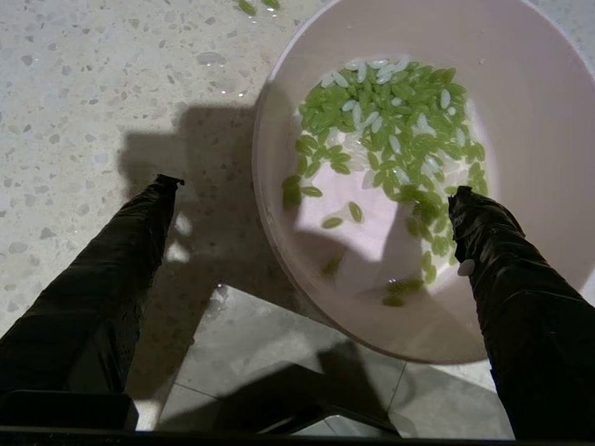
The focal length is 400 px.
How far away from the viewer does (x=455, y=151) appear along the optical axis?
0.565 feet

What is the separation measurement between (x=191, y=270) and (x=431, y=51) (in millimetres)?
122

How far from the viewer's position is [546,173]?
15.4cm

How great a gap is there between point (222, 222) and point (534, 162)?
12.0 cm

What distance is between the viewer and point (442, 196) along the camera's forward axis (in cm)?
17.0

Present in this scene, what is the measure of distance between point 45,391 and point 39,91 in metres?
0.12

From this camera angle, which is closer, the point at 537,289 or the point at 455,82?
the point at 537,289

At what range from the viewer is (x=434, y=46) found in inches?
6.11

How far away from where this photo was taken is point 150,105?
0.487 ft

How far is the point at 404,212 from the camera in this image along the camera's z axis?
0.550 ft

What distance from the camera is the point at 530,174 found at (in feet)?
0.53

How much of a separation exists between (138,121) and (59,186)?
0.121 feet

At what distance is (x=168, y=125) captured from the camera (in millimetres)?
149

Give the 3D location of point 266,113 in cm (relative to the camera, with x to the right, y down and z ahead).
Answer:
(-1.0, -3.2, 11.9)

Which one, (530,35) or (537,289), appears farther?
(530,35)

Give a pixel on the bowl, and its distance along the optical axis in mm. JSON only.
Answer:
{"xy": [555, 154], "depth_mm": 152}

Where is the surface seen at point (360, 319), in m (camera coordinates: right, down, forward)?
(0.020, 0.032, 0.134)
